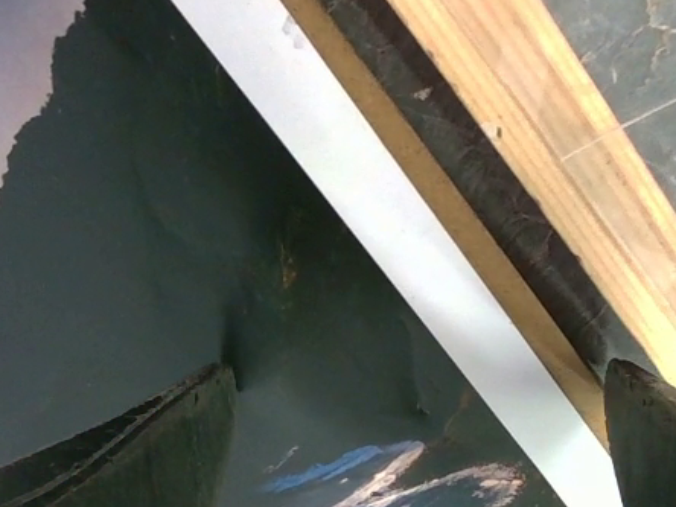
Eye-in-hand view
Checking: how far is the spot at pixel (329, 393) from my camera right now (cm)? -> 15.1 cm
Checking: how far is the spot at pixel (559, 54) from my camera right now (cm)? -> 11.9 cm
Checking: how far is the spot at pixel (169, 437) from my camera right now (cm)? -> 11.3 cm
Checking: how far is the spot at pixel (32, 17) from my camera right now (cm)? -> 12.9 cm
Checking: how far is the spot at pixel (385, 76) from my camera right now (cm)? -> 12.5 cm
